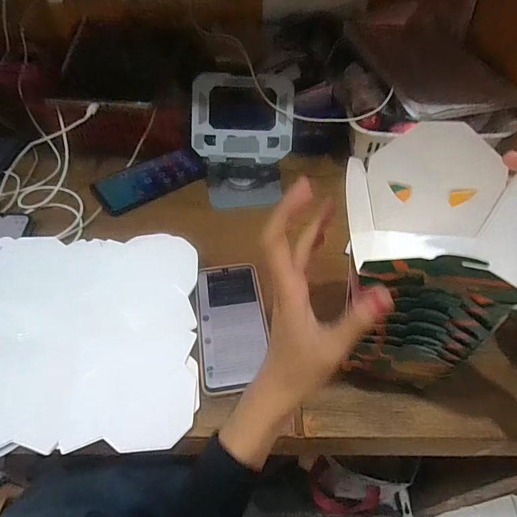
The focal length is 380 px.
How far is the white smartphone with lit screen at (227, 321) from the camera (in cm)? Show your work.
Endpoints: (227, 265), (237, 393)
Real size ≈ 15.3 cm
Size in pixels = √((237 - 227)² + (393 - 265)²) = 128 px
Depth = focal length · real size / size in pixels = 380 · 15.3 / 128 = 45.4 cm
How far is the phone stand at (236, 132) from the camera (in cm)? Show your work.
Endpoints: (228, 73), (228, 209)
Real size ≈ 20.8 cm
Size in pixels = 209 - 73 = 136 px
Depth = focal length · real size / size in pixels = 380 · 20.8 / 136 = 58.1 cm
